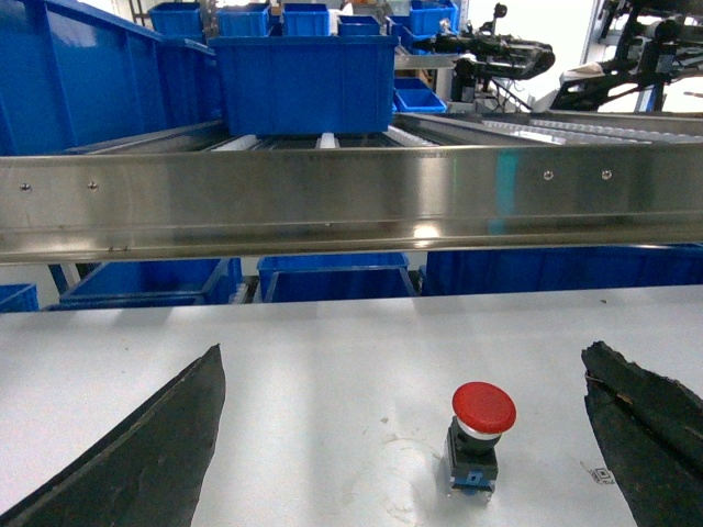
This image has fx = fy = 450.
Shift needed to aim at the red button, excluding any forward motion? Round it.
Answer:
Right 0.07m / down 0.13m
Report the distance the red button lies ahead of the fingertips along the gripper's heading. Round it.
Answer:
0.11m
